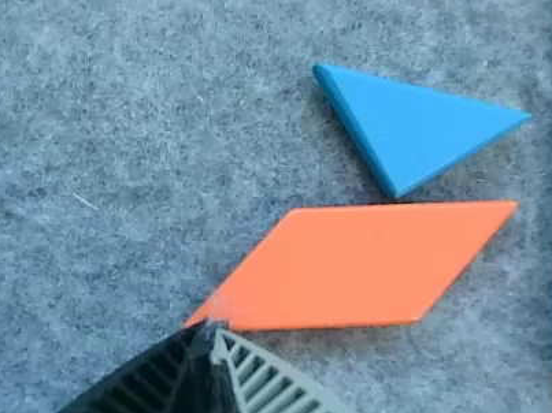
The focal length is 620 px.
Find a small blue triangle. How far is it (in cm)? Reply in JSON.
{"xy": [410, 130], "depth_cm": 13.0}
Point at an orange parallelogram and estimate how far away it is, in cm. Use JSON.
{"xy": [334, 267], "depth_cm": 12.7}
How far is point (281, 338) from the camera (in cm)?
13.5
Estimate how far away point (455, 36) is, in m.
0.142
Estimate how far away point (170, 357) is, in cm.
11.3
